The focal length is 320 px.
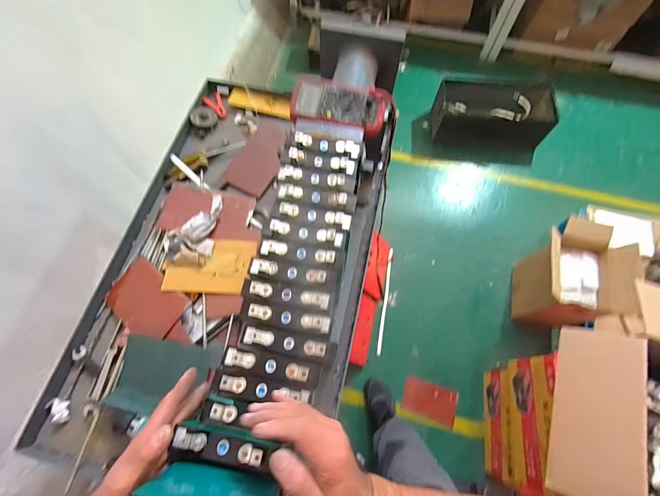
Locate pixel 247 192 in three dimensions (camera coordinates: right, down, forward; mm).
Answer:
(-225, -153, 864)

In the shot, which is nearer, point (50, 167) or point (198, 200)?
point (198, 200)

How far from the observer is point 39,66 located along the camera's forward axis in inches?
37.16

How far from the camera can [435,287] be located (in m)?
1.500

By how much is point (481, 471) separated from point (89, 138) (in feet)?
6.268

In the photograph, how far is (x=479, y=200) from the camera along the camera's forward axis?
1.644 metres

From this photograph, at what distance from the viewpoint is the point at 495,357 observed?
1.360 meters

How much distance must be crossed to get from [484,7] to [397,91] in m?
1.018

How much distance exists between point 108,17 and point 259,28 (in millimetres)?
1006

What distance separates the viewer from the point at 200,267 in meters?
0.739

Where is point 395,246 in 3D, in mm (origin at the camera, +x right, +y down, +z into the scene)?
(322, -7, 1556)

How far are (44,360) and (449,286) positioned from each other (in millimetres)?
1645

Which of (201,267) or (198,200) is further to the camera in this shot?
(198,200)

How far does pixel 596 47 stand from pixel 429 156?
47.36 inches

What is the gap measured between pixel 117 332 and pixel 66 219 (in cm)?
69.2

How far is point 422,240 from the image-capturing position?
1573mm

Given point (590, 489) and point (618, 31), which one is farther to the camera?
point (618, 31)

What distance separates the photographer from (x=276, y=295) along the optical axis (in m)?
0.465

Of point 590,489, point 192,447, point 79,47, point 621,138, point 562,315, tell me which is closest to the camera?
point 192,447

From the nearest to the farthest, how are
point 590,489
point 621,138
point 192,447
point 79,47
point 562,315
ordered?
point 192,447
point 590,489
point 79,47
point 562,315
point 621,138

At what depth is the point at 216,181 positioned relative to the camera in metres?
0.865

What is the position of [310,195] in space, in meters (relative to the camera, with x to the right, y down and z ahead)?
(-0.033, -0.088, 0.527)

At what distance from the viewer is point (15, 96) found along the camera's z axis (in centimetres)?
91.8
